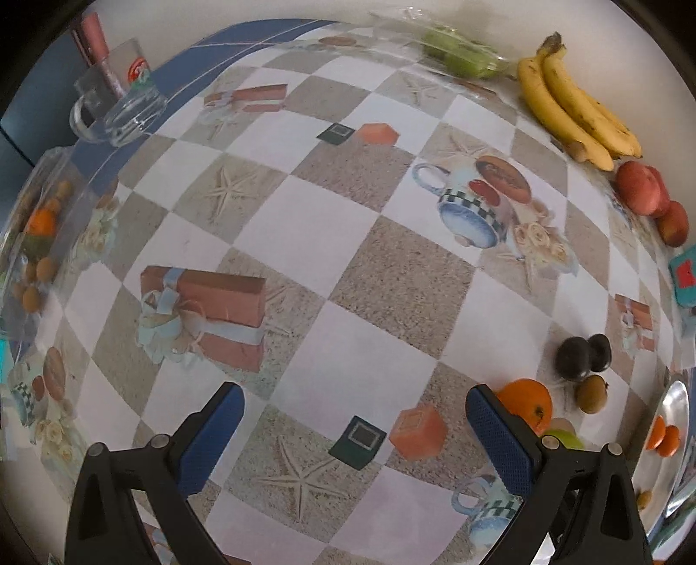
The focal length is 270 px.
**Camera distance of the spot at pixel (164, 447)?**
It's 58 millimetres away.

**how far is it the spot at pixel (128, 312) to the spot at pixel (447, 429)**
~206 millimetres

**Give the 3D distance separating the spot at pixel (164, 447) and the spot at pixel (474, 224).**
Straight line: 193 millimetres.

